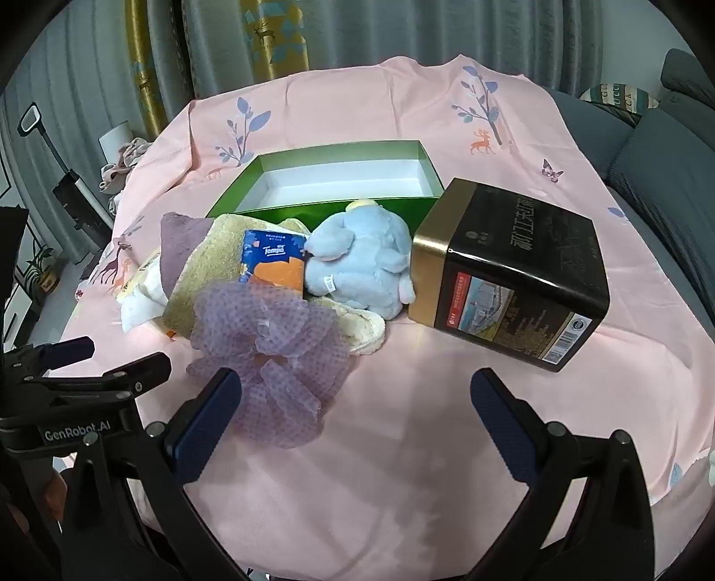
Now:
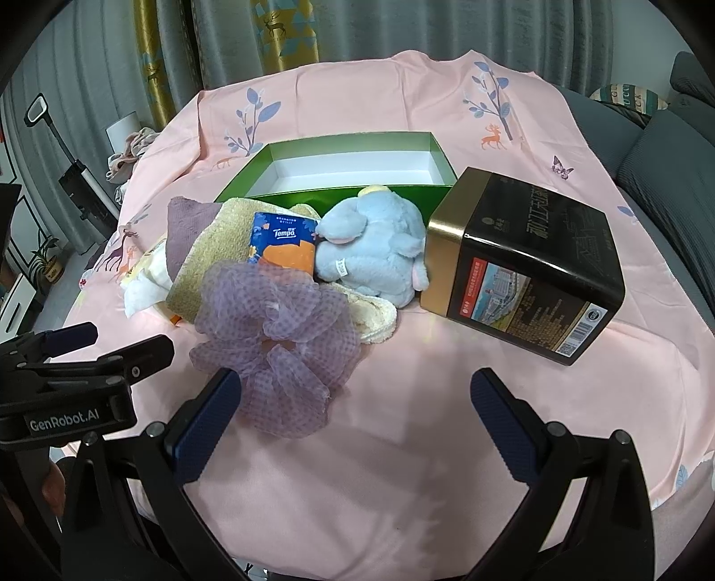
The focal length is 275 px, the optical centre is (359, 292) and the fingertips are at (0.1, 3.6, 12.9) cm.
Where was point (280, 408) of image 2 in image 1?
[274, 420]
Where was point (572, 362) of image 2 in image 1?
[559, 369]
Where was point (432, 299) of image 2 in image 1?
[419, 311]
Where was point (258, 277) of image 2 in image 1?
[249, 297]
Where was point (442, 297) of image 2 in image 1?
[429, 310]
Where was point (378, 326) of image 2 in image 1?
[367, 339]
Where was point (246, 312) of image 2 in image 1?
[238, 329]
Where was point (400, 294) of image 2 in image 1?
[387, 307]
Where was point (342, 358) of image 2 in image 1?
[332, 370]
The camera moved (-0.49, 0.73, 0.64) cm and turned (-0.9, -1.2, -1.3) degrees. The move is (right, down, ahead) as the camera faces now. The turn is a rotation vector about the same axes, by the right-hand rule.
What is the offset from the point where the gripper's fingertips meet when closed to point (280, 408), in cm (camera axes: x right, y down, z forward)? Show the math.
In image 1: (274, 420)
Lens distortion: too large to triangulate
Estimated depth ~ 15.1 cm
Right of the camera ~ -4.7 cm
Down from the camera ~ 7.0 cm
Offset = (right, down, depth) - fingertips = (-4.7, 7.0, 15.1) - (0.1, 3.6, 12.9) = (-4.8, 3.4, 2.2) cm
Between the fingers? no
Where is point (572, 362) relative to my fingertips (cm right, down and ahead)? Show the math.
In image 1: (559, 369)
Lens distortion: too large to triangulate
Estimated depth ~ 16.4 cm
Right of the camera ~ 16.9 cm
Down from the camera ~ 5.5 cm
Offset = (right, down, depth) - fingertips = (16.9, 5.5, 16.4) - (0.1, 3.6, 12.9) = (16.8, 1.9, 3.5) cm
Between the fingers? no
